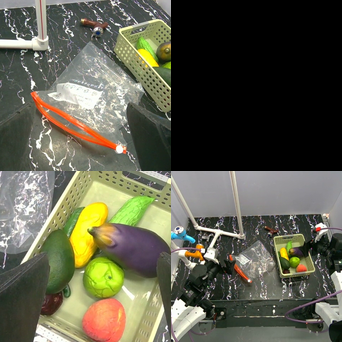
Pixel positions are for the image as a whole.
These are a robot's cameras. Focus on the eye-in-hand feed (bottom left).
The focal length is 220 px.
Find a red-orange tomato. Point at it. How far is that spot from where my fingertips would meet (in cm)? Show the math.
Where the fingertips would meet: pixel (102, 256), depth ≈ 14.9 cm
Red-orange tomato: pixel (106, 320), depth ≈ 31.2 cm
Forward = object depth − fingertip depth = 31.2 − 14.9 = 16.3 cm
Right of the fingertips ≈ 0.3 cm
Down from the fingertips ≈ 11.3 cm
Total distance = √(forward² + right² + down²) = √(16.3² + 0.3² + 11.3²) = 19.8 cm
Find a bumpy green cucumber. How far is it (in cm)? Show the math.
Pixel: (132, 209)
Edges: (124, 204), (140, 218)
Apparent span = √((140 − 124)² + (218 − 204)²) = 21 px
True span ≈ 3.9 cm
Depth = focal length × true span / apparent span = 220 × 3.9 / 21 = 40.9 cm
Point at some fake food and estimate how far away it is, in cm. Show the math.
Pixel: (131, 246)
Edges: (119, 264), (135, 227)
Apparent span = √((135 − 119)² + (264 − 227)²) = 40 px
True span ≈ 6.0 cm
Depth = focal length × true span / apparent span = 220 × 6.0 / 40 = 33.0 cm
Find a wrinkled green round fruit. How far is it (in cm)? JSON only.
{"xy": [103, 276], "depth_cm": 32.6}
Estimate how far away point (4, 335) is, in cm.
8.3
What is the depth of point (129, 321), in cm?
36.1
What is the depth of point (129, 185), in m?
0.413
